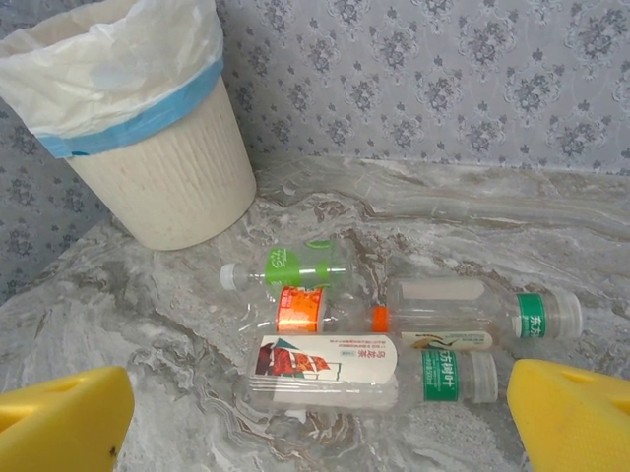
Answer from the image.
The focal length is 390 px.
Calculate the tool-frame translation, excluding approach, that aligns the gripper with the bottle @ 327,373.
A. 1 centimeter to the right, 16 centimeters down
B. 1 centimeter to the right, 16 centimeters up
A
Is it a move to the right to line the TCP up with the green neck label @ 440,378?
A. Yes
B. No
A
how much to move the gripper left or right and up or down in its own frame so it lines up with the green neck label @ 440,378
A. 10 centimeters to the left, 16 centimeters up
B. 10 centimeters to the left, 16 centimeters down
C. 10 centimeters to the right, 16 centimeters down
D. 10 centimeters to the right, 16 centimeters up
C
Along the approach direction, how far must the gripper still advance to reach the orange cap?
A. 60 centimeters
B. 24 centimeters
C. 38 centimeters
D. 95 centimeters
B
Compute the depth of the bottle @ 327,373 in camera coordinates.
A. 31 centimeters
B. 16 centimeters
A
